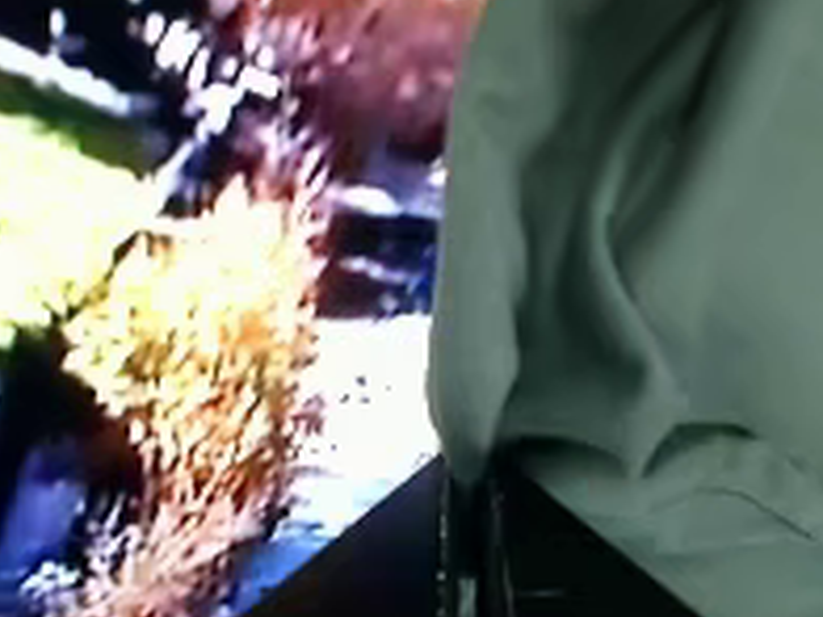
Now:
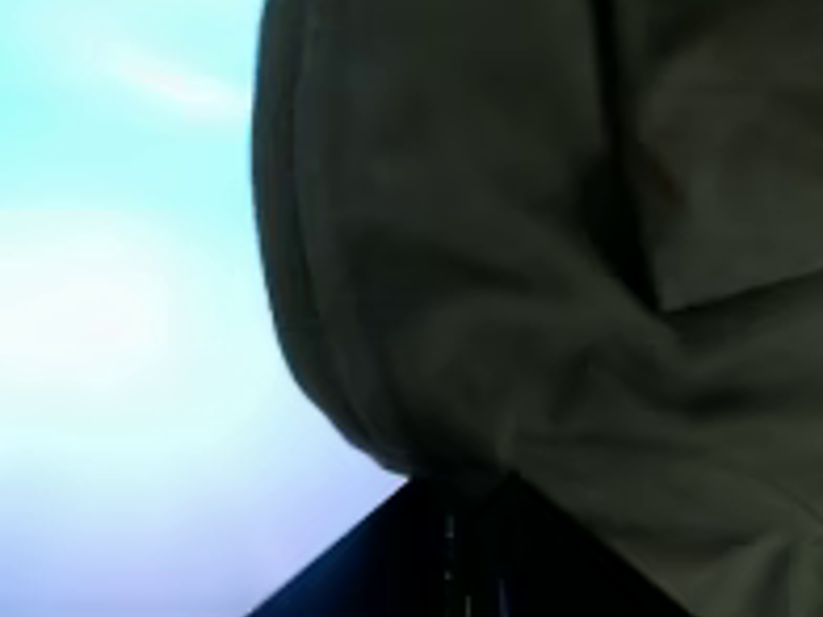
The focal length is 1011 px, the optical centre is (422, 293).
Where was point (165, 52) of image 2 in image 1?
out of view
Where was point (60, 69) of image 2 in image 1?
out of view
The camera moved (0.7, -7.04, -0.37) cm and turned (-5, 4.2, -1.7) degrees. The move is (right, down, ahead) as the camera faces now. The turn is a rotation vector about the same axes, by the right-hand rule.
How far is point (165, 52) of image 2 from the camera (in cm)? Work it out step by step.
Match in image 1: out of view, so can't triangulate
Depth ~ 14.4 cm
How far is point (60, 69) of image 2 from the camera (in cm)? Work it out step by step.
Match in image 1: out of view, so can't triangulate
Depth ~ 13.8 cm
